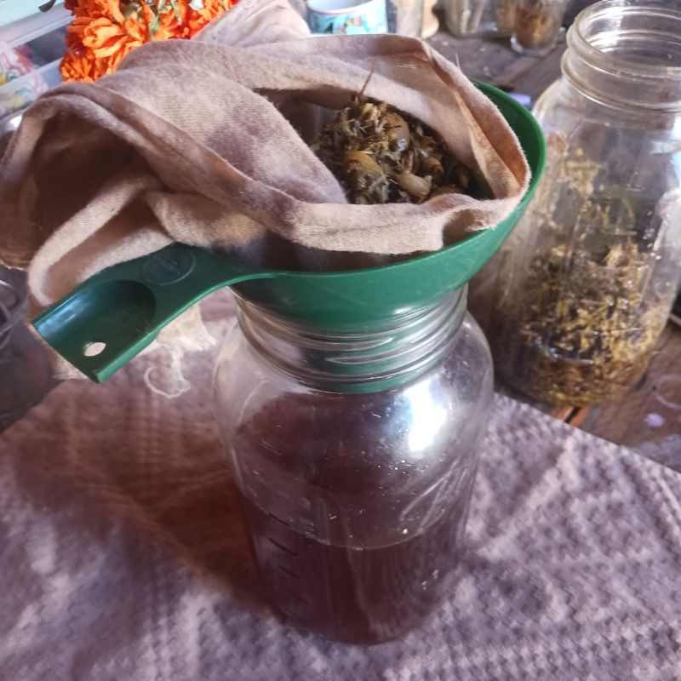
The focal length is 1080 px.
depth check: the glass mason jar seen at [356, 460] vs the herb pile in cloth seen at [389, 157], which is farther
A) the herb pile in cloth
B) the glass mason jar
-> B
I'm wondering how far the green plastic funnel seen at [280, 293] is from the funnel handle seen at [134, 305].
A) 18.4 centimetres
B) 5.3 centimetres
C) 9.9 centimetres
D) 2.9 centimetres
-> B
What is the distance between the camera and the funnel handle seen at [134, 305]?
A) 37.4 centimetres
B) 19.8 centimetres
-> A
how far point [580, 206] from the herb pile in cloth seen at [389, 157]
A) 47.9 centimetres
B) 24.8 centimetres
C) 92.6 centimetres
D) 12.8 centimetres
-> B
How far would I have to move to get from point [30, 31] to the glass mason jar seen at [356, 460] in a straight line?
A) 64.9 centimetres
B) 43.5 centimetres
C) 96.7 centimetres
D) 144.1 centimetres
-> B
